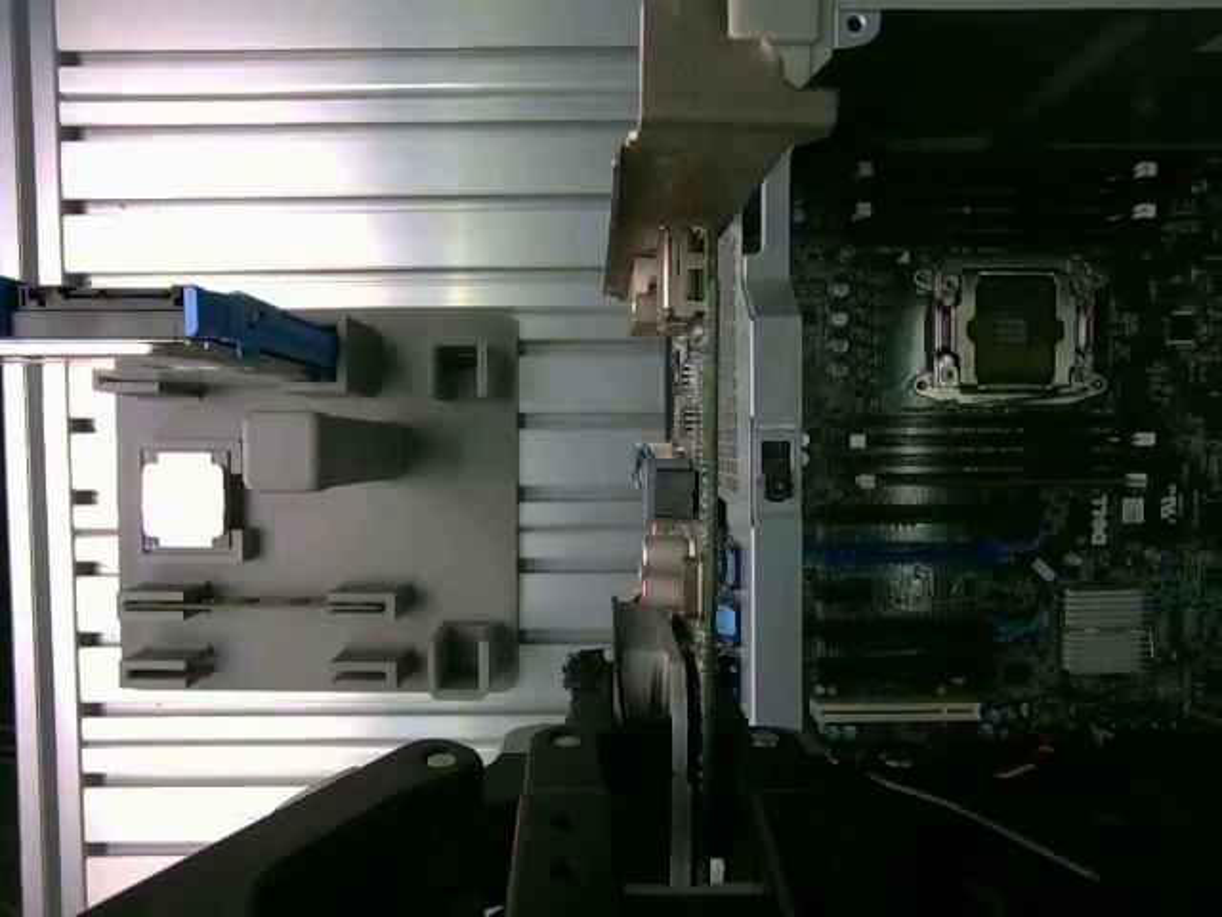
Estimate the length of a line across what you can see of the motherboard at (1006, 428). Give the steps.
Actual size: about 30.3 cm
Edge pixels: (1006, 155), (1006, 736)
Size in the image = 736 - 155 = 581 px
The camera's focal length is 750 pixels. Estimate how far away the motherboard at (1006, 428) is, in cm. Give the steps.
Distance from the camera = focal length * actual size / size in the image = 750 * 30.3 / 581 = 39.1 cm
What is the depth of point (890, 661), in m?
0.40
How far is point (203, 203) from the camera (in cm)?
41.1
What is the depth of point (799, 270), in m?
0.39
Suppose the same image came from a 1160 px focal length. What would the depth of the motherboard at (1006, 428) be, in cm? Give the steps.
Distance from the camera = focal length * actual size / size in the image = 1160 * 30.3 / 581 = 60.5 cm
